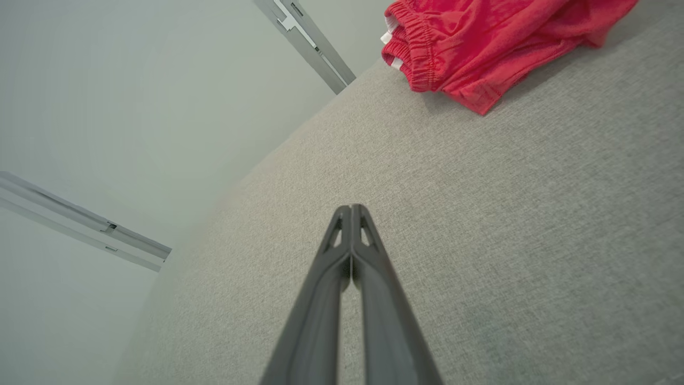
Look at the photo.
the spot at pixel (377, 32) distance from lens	67.1 centimetres.
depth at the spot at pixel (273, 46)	67.4 centimetres.
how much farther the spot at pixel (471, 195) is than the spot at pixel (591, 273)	5.4 centimetres.
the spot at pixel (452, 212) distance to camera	18.1 centimetres.
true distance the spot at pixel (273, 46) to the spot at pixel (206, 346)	67.1 centimetres.
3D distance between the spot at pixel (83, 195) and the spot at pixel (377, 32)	113.3 centimetres.
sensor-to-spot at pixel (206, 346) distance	29.4 centimetres.
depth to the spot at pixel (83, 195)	91.1 centimetres.
